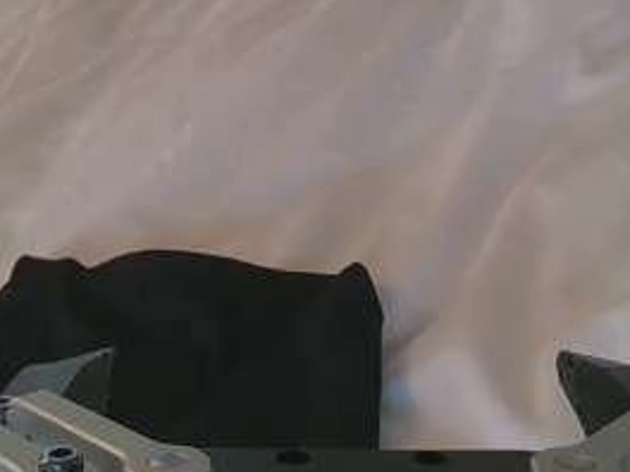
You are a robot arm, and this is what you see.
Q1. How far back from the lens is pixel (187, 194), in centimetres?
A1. Somewhere near 49.4 cm.

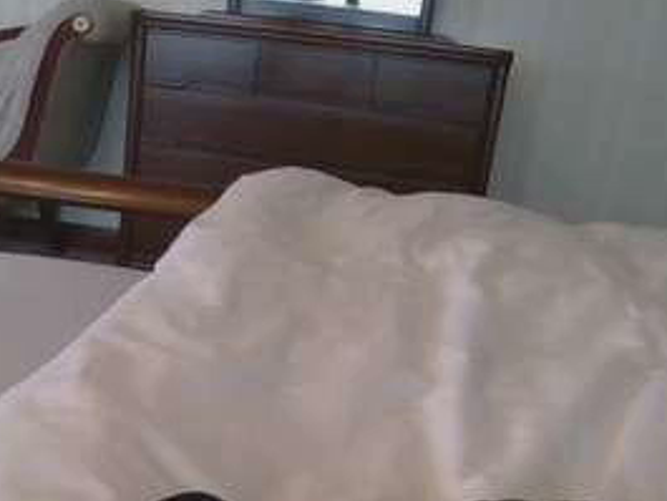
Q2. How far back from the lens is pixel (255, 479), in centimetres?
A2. Somewhere near 51.1 cm.

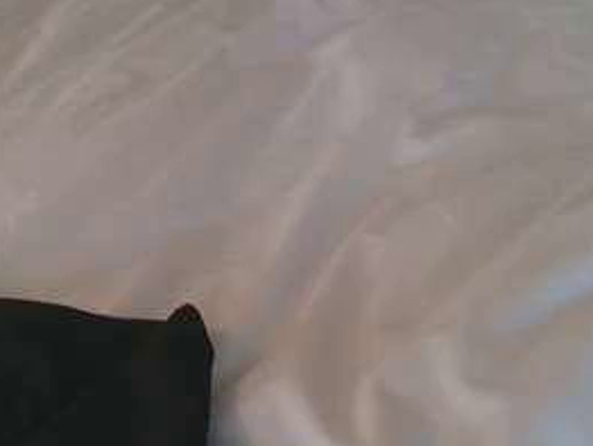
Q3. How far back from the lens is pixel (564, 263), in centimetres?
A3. Somewhere near 33.1 cm.

